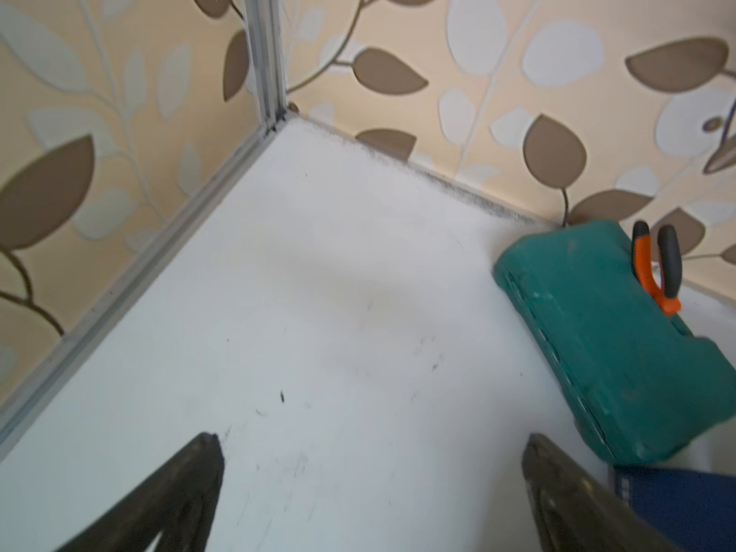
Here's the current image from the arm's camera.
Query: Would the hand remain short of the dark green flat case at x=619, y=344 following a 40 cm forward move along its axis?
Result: No.
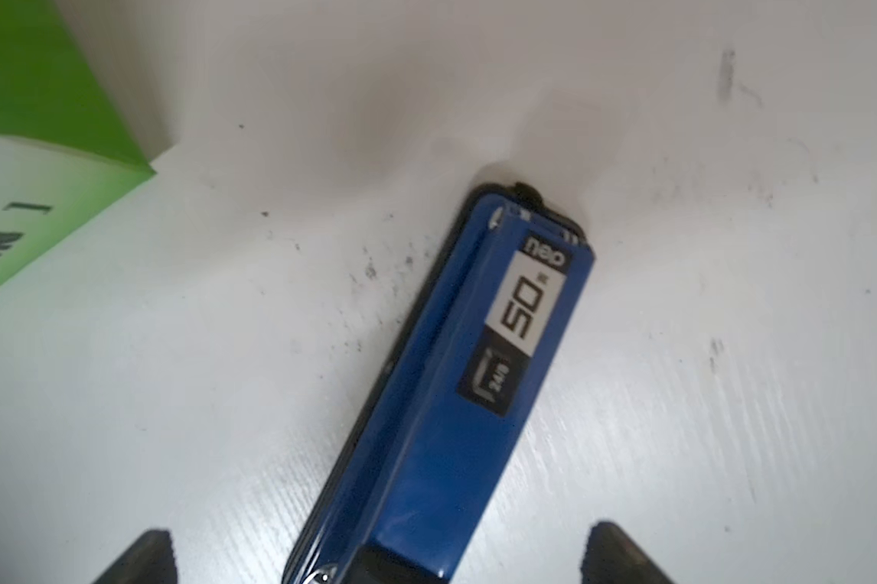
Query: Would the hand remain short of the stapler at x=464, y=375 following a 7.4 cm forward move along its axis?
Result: No.
